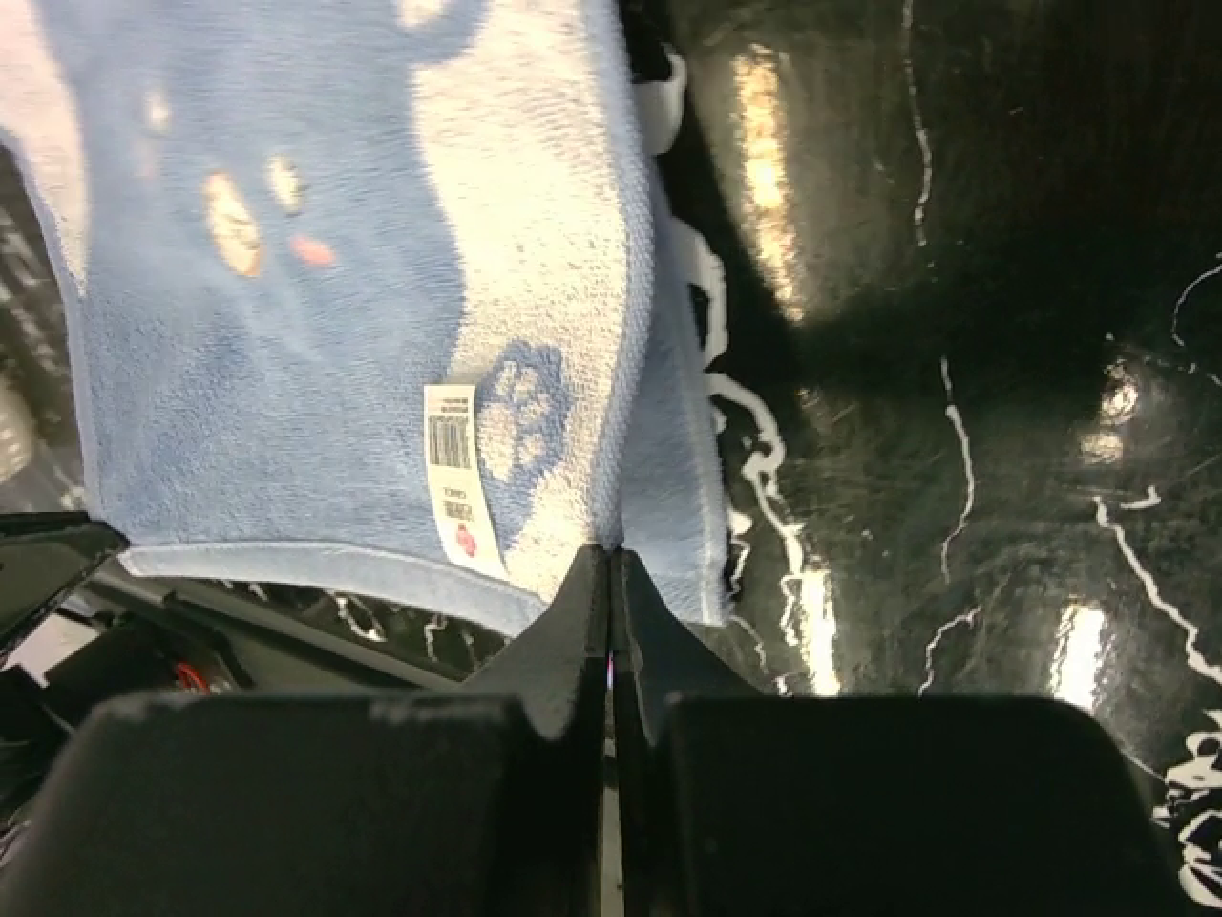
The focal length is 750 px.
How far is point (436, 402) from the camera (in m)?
0.202
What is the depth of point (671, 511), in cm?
18.7
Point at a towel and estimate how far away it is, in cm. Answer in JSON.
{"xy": [319, 211], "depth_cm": 19.7}
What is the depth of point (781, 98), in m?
0.135
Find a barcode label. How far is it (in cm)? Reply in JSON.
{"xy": [447, 430], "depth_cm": 20.2}
